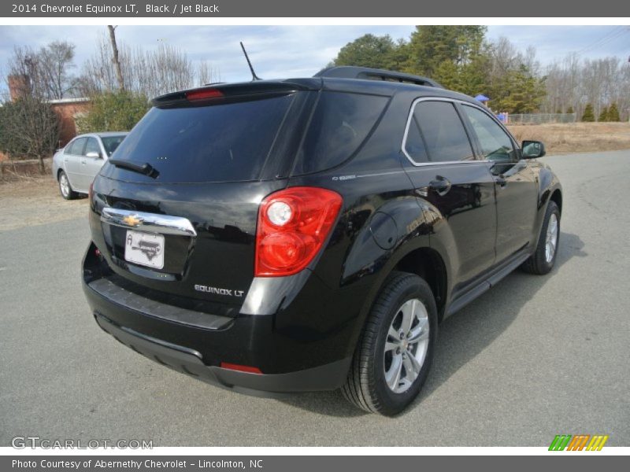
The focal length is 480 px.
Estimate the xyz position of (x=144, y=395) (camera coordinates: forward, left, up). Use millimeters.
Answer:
(2920, 1048, -980)

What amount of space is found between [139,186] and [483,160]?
2.49 metres

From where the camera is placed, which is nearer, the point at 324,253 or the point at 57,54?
the point at 324,253

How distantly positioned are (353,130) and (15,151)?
22381 mm

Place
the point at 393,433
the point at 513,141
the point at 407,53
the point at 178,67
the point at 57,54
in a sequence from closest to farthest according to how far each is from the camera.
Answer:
the point at 393,433
the point at 513,141
the point at 178,67
the point at 57,54
the point at 407,53

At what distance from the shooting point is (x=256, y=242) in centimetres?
211

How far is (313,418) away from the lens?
2.67 m

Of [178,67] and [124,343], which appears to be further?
[178,67]

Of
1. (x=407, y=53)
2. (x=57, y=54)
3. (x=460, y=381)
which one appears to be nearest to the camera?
(x=460, y=381)

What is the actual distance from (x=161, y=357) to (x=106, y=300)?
0.53 m

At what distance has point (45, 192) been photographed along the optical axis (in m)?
14.1

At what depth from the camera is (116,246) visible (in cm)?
267

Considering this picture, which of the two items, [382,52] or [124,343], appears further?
[382,52]

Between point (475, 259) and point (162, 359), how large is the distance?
86.3 inches

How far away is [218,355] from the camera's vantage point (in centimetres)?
214

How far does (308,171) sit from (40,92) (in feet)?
68.6

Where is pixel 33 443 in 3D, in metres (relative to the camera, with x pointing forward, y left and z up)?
(2.52, 1.49, -1.10)

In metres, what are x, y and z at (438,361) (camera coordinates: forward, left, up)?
(3.24, -0.84, -0.86)

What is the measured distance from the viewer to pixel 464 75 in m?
51.0

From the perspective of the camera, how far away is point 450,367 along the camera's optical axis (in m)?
3.15

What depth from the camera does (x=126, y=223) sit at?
2523mm

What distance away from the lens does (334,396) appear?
9.46 ft

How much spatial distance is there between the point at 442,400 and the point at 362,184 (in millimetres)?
1398
